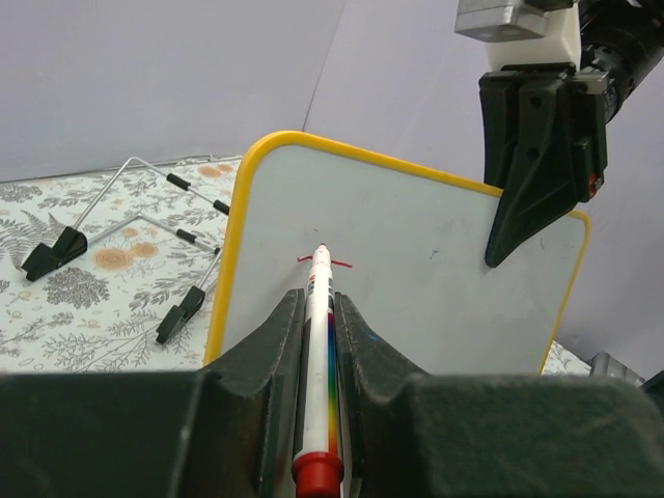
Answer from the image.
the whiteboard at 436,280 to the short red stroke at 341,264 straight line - 8.2 cm
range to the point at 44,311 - 38.5 cm
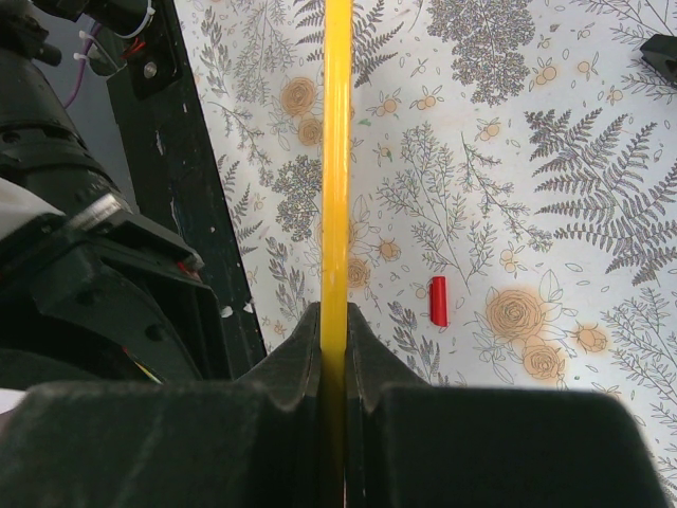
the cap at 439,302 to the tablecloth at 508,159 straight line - 13.0 cm
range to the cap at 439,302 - 34.8 cm
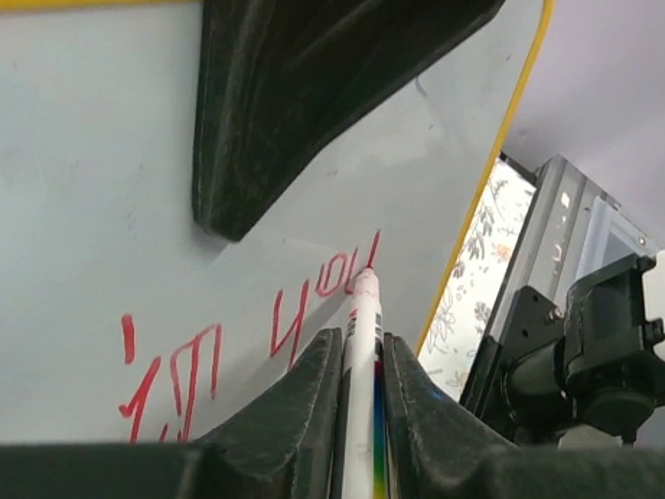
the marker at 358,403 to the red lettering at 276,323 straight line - 6.3 cm
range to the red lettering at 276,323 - 17.0 cm
